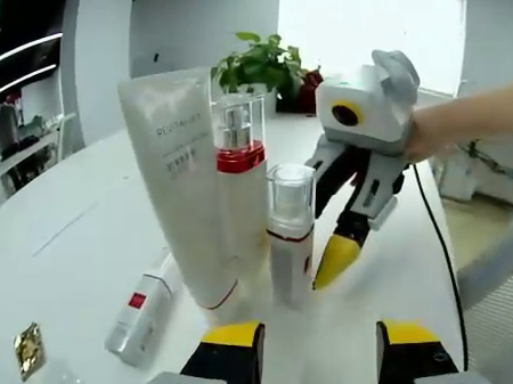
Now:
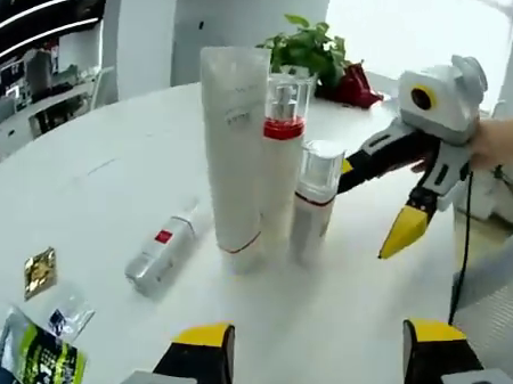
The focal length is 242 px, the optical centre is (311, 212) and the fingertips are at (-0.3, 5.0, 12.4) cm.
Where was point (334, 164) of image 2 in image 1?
[306, 191]
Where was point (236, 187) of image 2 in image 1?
[197, 238]
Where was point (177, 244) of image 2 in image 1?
[154, 306]
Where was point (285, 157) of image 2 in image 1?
[249, 190]
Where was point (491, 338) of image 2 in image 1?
[504, 335]
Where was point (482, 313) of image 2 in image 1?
[490, 311]
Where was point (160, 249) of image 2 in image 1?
[136, 315]
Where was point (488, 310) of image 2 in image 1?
[494, 307]
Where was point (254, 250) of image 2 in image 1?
[235, 298]
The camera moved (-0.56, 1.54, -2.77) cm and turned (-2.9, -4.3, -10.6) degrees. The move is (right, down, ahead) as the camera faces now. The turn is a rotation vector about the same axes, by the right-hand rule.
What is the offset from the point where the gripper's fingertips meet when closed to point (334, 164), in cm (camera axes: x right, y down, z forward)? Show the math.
Match in image 1: (306, 191)
Lens distortion: small
Corrected for the turn = (306, 191) rotated by (2.9, 4.3, 10.6) degrees = (329, 180)
Shift in y = 180 - 164 = 16 px
Pixels from centre = 180 - 212 = -32 px
Depth = (focal length × move down - pixels from centre × move ahead) / shift = (242 × 1.54 - (-32) × (-2.77)) / 16 = (372.68 - 88.64) / 16 = 284.04 / 16 = 17.8 cm
Right of the camera = (x - centre x) × depth / focal length = (334 - 311) × 17.8 / 242 = 1.7 cm
Down from the camera = (y - centre y) × depth / focal length = (164 - 212) × 17.8 / 242 = -3.5 cm
From the fingertips = (right, down, depth) - fingertips = (1.7, -3.5, 17.8) - (-0.3, 5.0, 12.4) = (2.0, -8.5, 5.4) cm
Between the fingers? no
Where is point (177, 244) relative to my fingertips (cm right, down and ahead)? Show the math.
Match in image 1: (154, 306)
Lens distortion: too large to triangulate
Estimated depth ≈ 20.3 cm
Right of the camera ≈ -12.8 cm
Down from the camera ≈ 3.0 cm
From the fingertips = (right, down, depth) - fingertips = (-12.8, 3.0, 20.3) - (-0.3, 5.0, 12.4) = (-12.5, -2.0, 7.9) cm
Between the fingers? no
